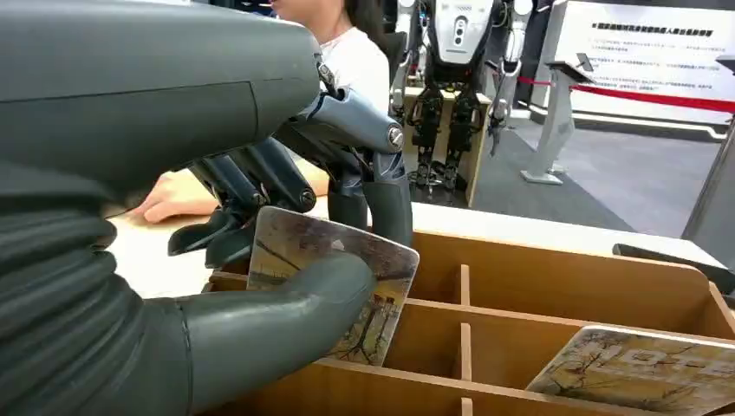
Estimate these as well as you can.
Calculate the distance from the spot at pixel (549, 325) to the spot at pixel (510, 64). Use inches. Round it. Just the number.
77
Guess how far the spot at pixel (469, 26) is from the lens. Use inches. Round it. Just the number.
68
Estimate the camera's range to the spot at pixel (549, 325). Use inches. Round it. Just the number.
5
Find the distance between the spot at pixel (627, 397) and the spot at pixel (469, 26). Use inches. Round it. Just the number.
74
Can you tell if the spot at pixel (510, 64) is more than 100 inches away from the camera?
No.
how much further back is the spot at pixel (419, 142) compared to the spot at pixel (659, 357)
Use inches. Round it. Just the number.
78
